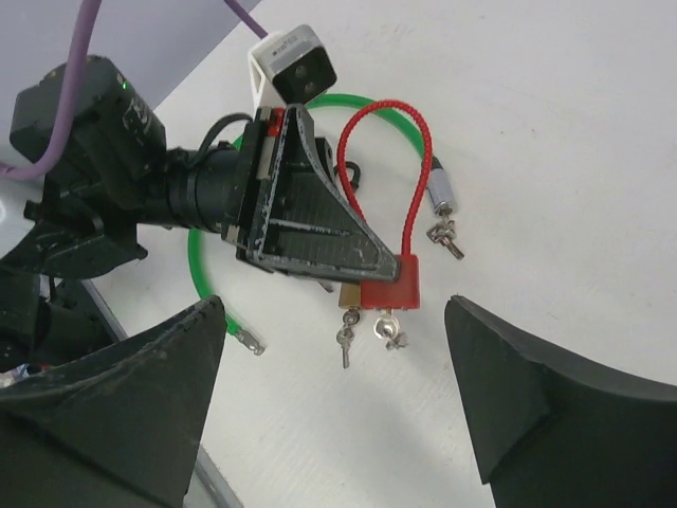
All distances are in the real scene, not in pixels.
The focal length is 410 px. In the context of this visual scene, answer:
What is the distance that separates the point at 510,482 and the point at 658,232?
0.983 feet

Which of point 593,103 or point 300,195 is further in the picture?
point 593,103

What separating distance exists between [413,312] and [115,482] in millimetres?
287

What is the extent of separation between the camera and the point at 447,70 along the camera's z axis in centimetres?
44.4

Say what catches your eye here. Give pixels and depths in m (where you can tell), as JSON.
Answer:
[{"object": "hanging key", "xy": [344, 341], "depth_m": 0.354}, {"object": "silver cylinder", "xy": [442, 191], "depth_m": 0.360}, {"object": "small silver key", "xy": [389, 330]}, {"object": "brass padlock", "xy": [349, 294], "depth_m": 0.358}, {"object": "green cable", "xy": [201, 280]}, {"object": "red padlock", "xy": [394, 288], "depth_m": 0.234}]

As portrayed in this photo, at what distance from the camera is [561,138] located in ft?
1.200

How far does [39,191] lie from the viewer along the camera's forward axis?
0.256 meters

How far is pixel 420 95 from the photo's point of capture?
442mm

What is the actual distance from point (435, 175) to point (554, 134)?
115 mm

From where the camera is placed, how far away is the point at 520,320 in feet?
1.030

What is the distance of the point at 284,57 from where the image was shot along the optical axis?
0.854 ft

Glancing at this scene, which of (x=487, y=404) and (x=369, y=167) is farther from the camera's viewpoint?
(x=369, y=167)

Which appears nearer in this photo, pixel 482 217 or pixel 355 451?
pixel 355 451

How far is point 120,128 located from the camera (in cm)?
22.9

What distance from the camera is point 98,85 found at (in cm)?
21.6

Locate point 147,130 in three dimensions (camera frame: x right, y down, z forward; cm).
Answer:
(-11.6, -7.6, 24.6)

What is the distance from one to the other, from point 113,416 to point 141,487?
22 millimetres

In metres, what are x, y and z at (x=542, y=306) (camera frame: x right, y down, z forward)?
(0.154, 0.038, 0.313)
